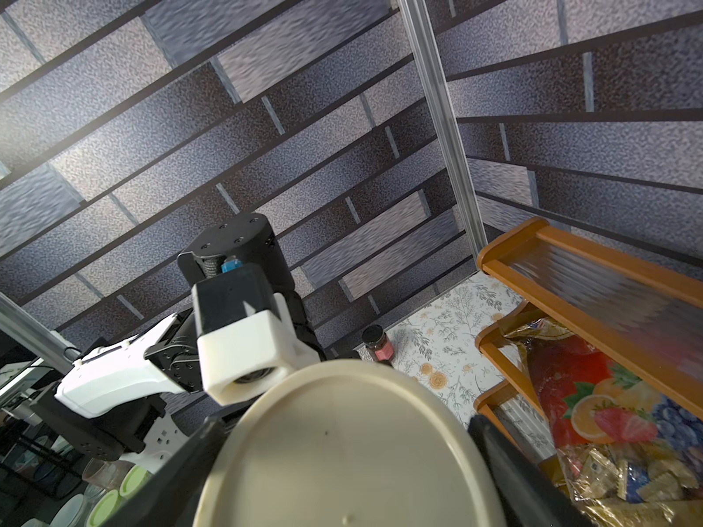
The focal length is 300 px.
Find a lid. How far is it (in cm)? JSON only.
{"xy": [349, 449], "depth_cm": 8.1}
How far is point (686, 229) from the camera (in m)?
0.37
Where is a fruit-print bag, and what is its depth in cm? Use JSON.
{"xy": [639, 451], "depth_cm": 26.9}
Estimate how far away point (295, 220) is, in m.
0.69
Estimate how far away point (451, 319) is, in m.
0.75
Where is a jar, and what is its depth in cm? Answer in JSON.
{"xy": [378, 344], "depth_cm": 70.1}
